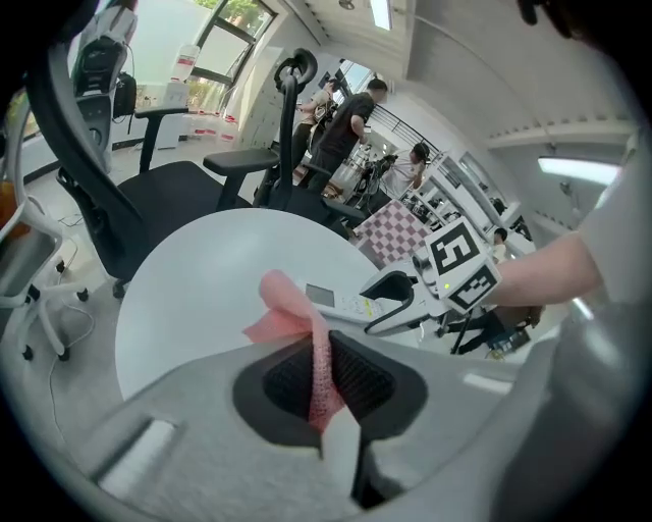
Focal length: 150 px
Query: Which is closest to the camera between the remote located at (335,302) and the point at (316,395)?
Result: The closer one is the point at (316,395).
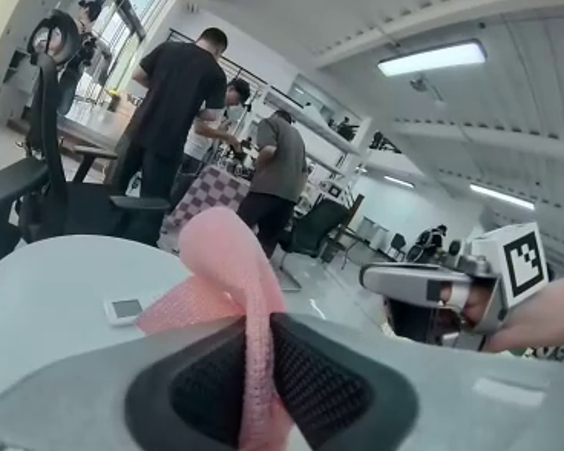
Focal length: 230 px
Query: Which is closest to the camera between the point at (278,384) and the white remote control located at (129,312)?
Result: The closer one is the point at (278,384).
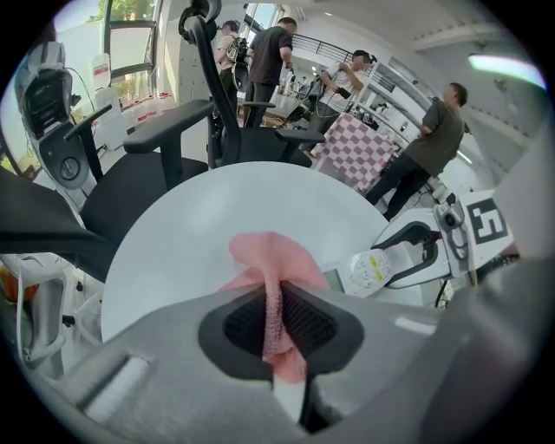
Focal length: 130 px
Query: Which is closest to the camera between the point at (161,234) and the point at (350,191)?
Result: The closer one is the point at (161,234).
